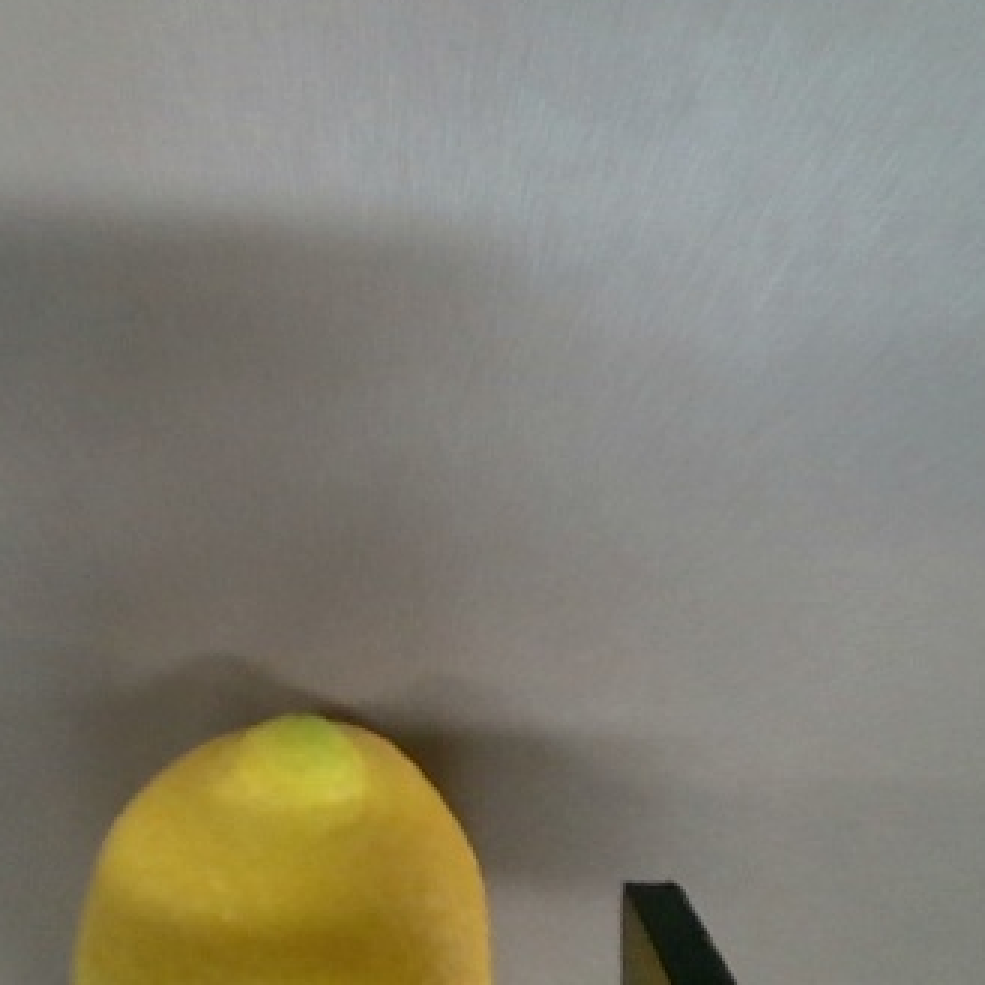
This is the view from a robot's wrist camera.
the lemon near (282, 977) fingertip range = 28 millimeters
